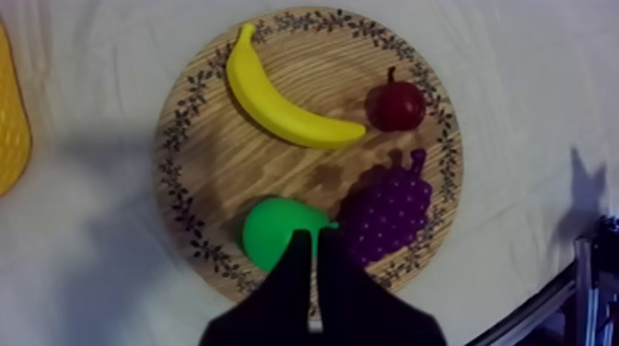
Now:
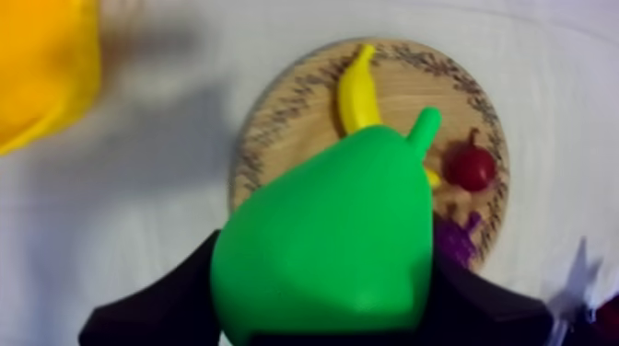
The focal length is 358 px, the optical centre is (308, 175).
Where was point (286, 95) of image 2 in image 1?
[184, 97]
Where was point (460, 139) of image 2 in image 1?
[381, 83]
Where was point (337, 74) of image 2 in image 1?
[225, 62]
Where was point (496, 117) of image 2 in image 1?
[412, 50]
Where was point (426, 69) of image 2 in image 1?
[317, 28]
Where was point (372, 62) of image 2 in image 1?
[258, 39]
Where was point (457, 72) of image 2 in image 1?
[352, 20]
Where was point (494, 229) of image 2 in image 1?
[457, 166]
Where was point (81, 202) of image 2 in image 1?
[44, 251]
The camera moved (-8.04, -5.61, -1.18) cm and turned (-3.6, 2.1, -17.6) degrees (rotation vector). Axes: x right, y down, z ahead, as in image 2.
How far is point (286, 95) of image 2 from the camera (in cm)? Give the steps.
Match in image 1: (184, 97)
Lens distortion: too large to triangulate
Depth by eye ≈ 32.9 cm
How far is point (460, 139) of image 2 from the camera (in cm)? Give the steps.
Match in image 1: (381, 83)
Lens distortion: too large to triangulate
Depth by eye ≈ 38.5 cm
